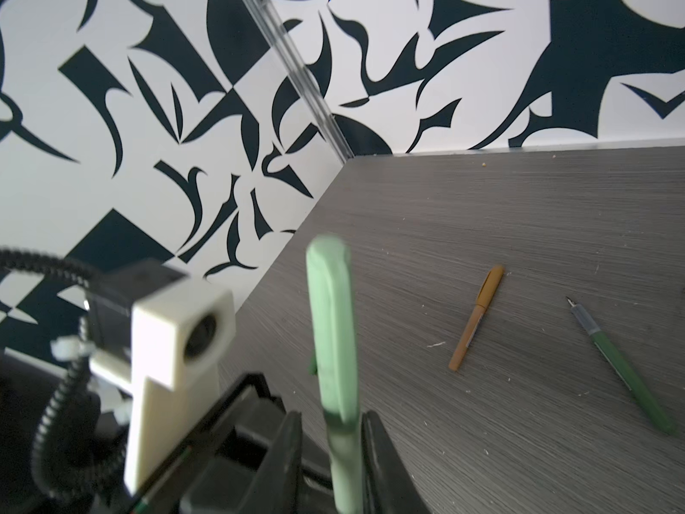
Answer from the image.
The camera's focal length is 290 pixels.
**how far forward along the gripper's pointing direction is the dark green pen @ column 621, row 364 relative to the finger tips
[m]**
0.123 metres

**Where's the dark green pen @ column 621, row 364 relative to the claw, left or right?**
Right

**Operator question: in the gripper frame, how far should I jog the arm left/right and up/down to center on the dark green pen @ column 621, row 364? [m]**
Right: 0.257 metres, down: 0.103 metres

